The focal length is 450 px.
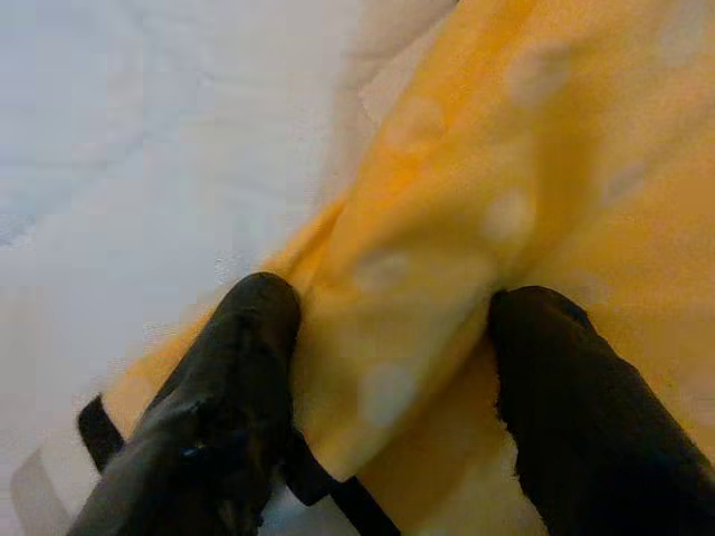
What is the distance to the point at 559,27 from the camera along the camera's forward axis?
0.242ft

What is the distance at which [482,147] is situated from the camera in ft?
0.255

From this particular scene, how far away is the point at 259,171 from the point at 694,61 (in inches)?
3.73

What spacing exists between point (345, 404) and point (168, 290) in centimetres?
5.8

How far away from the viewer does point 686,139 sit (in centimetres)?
8.6

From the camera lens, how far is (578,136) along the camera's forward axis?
0.274ft

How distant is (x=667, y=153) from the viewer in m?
0.087

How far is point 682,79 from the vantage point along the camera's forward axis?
0.083m

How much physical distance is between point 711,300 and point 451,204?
5.7cm

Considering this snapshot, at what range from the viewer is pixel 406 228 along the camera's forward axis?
0.256 feet

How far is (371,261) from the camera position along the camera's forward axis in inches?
3.19

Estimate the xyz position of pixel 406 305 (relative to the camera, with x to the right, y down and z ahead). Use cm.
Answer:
(0.9, 0.7, 7.9)

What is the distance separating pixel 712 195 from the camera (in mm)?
88

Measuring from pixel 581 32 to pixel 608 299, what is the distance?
2.01 inches

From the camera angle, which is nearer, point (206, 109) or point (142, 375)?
point (142, 375)

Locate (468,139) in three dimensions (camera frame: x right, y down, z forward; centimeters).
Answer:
(1.9, -2.1, 7.8)

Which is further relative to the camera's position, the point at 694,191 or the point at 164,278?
the point at 164,278

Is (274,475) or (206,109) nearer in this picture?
(274,475)

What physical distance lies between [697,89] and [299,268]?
0.084 metres

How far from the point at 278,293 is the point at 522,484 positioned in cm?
5.3

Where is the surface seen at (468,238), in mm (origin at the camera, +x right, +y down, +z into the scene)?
(20, -4, 79)
